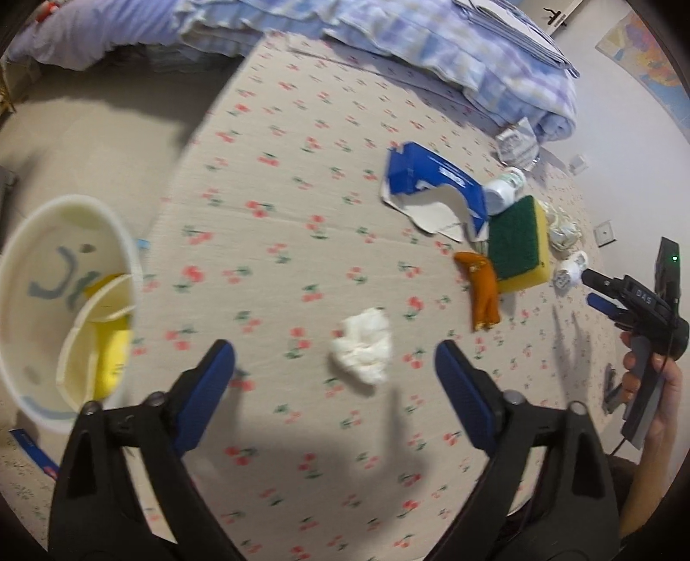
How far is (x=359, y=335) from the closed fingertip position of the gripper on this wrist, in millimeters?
25

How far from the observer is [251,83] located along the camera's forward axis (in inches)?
8.30

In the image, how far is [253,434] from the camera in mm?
127

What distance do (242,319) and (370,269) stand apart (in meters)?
0.092

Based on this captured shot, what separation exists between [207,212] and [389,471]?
0.702 feet

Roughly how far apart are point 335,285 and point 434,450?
145mm

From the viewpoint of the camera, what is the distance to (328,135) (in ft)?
0.704

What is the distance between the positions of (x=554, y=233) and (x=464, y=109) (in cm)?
23.1

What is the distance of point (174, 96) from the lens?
1.767 feet

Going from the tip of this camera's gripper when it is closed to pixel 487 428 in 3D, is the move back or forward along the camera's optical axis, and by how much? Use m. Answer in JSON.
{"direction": "back", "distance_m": 0.071}

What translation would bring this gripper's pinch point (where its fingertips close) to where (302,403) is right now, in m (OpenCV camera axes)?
(-0.018, 0.043, 0.011)

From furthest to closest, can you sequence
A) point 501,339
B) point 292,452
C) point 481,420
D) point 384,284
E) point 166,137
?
1. point 166,137
2. point 501,339
3. point 384,284
4. point 292,452
5. point 481,420

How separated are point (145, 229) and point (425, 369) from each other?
530 mm

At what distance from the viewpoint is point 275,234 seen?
17.0 cm

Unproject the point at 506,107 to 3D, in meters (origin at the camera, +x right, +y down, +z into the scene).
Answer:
(0.263, -0.251, 0.285)

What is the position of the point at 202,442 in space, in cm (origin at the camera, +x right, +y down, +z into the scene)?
(-7.6, 9.7, 11.5)

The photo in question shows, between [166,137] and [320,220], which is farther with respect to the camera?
[166,137]

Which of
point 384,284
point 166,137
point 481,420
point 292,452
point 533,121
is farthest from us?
point 166,137

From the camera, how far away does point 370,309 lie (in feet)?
0.528

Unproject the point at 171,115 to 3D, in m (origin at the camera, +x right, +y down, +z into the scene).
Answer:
(-0.435, -0.419, 0.518)

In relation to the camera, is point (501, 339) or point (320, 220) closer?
point (320, 220)

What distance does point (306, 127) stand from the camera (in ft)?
0.690

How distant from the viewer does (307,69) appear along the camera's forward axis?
24.3cm

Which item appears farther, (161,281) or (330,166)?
(330,166)

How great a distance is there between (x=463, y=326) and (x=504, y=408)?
5.70 inches

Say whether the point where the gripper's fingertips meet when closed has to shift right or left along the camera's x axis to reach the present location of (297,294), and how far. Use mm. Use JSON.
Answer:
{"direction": "left", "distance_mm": 23}

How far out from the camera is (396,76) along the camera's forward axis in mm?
289
